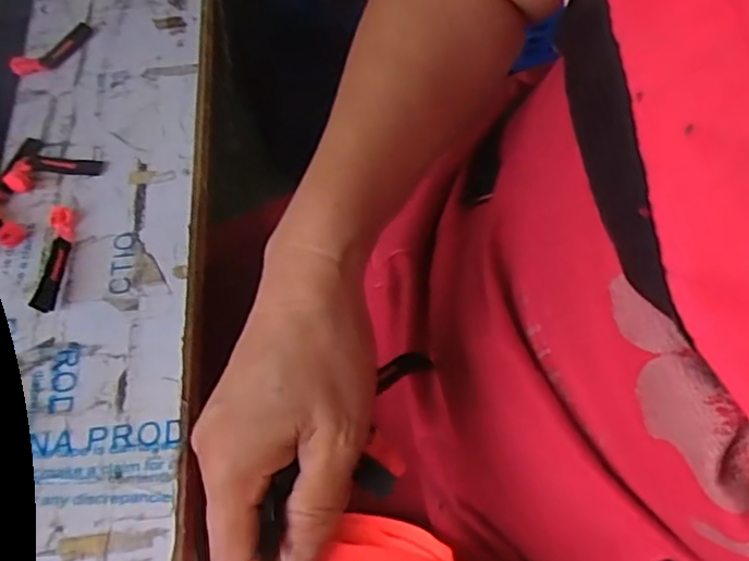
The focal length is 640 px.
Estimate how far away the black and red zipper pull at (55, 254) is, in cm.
37.8
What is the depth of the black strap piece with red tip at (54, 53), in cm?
46.4
